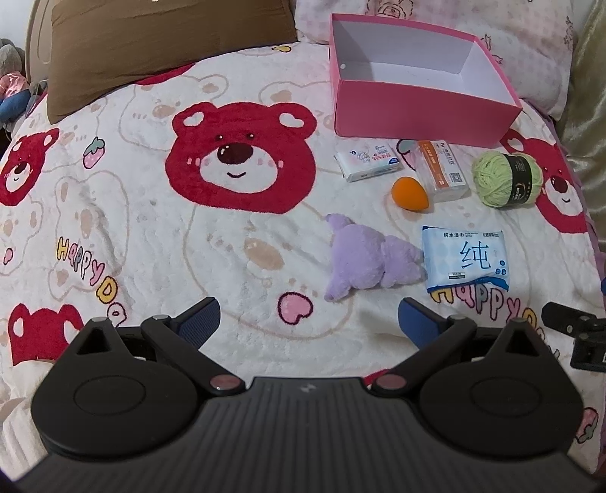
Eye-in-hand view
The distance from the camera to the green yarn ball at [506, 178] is 31.0 centimetres.
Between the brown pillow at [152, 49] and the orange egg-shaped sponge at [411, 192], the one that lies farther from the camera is the brown pillow.
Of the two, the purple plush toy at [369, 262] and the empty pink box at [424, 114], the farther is the empty pink box.
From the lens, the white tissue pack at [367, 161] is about 37.2 centimetres away.
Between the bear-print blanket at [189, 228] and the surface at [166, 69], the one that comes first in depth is the bear-print blanket at [189, 228].
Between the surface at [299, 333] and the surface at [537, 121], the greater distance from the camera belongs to the surface at [537, 121].
